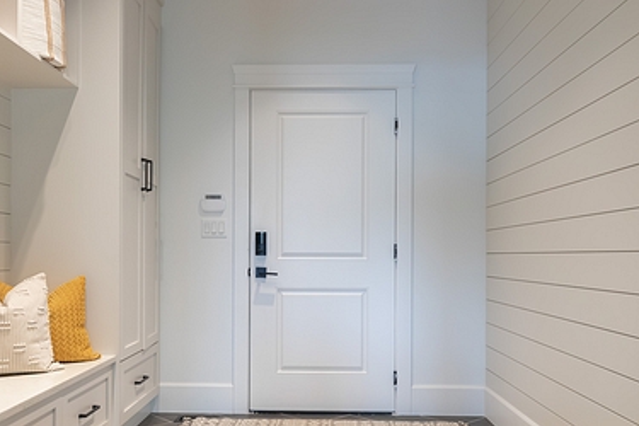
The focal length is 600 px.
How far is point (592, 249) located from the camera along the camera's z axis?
228 centimetres

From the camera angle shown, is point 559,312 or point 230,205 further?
point 230,205

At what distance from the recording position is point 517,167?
3.16m

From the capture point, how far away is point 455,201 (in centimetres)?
371

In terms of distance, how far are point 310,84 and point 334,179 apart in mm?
604

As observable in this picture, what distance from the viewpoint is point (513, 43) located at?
129 inches

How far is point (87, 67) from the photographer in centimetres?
293

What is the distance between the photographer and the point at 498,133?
350cm

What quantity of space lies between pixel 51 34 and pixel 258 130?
54.2 inches

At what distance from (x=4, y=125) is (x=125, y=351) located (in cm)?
125

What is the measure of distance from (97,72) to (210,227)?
3.78 feet

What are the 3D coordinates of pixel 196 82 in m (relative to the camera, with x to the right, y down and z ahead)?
(-0.77, -0.80, 3.75)

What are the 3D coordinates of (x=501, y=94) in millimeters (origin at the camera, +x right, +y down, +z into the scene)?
(1029, -665, 3462)

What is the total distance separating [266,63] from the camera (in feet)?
12.3

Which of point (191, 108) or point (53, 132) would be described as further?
point (191, 108)

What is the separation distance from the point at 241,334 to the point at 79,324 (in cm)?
116

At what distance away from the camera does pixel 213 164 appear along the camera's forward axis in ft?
12.2

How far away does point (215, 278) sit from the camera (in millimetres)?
3675

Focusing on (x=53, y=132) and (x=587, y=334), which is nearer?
(x=587, y=334)

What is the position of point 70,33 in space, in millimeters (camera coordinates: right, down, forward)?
(-1216, -872, 2938)

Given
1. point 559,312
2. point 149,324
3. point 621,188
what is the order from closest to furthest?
1. point 621,188
2. point 559,312
3. point 149,324

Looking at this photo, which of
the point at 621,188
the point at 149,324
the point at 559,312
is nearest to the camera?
the point at 621,188

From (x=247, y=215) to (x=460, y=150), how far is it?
1.38 metres
